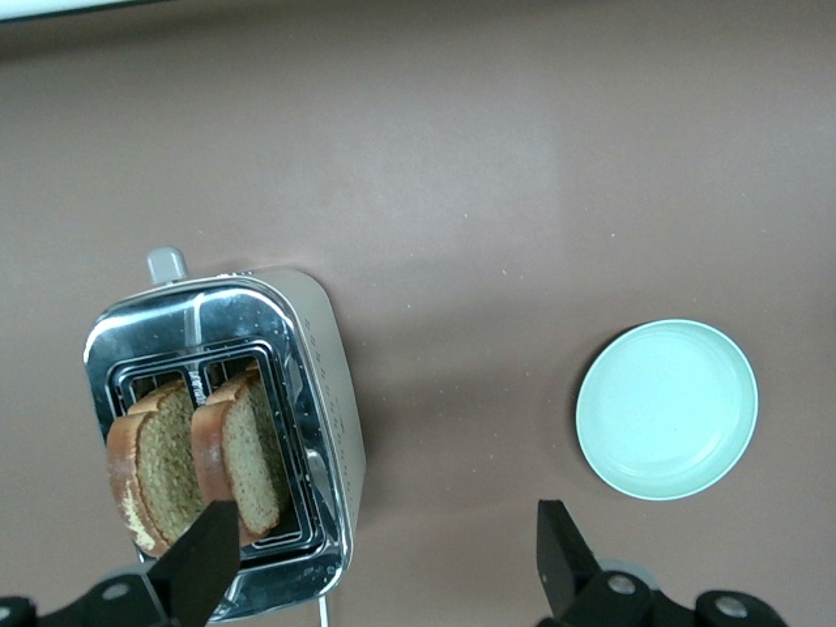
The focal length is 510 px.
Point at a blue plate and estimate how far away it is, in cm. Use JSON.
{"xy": [669, 392], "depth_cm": 54.9}
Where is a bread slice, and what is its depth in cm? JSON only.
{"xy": [237, 453], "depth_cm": 32.7}
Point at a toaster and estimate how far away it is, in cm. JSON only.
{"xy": [199, 332], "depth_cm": 33.9}
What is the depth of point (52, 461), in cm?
53.2
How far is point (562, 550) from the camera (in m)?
0.121
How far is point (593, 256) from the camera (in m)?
0.532
